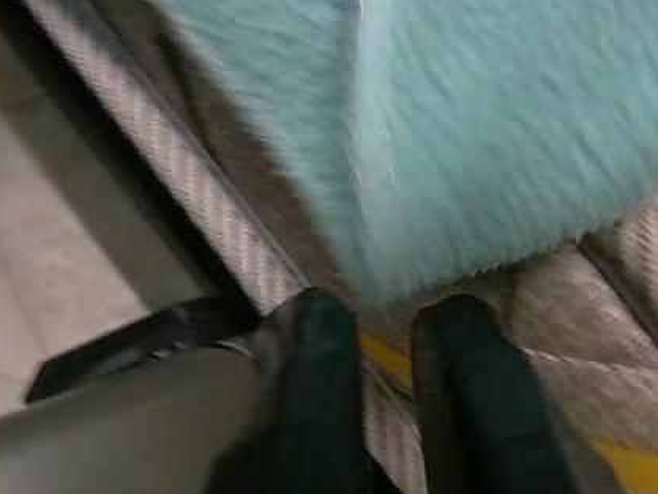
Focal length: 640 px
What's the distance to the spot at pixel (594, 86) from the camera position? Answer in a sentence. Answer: The spot at pixel (594, 86) has a depth from the camera of 0.078 meters.
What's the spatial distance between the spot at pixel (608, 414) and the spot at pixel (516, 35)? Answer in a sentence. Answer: The real-world distance between the spot at pixel (608, 414) and the spot at pixel (516, 35) is approximately 0.053 meters.
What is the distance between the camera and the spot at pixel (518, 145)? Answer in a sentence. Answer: The spot at pixel (518, 145) lies at roughly 0.081 meters from the camera.
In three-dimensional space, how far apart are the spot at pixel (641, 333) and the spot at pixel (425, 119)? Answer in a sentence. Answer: The distance separating the spot at pixel (641, 333) and the spot at pixel (425, 119) is roughly 0.042 meters.
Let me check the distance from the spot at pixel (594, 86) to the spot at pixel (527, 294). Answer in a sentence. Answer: The direct distance between the spot at pixel (594, 86) and the spot at pixel (527, 294) works out to 0.028 meters.
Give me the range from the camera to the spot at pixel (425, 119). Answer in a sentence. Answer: From the look of it, the spot at pixel (425, 119) is 0.083 meters from the camera.
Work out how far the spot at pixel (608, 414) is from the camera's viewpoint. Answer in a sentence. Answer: The scene depth at the spot at pixel (608, 414) is 0.091 meters.
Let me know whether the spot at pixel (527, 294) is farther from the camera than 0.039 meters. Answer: Yes.
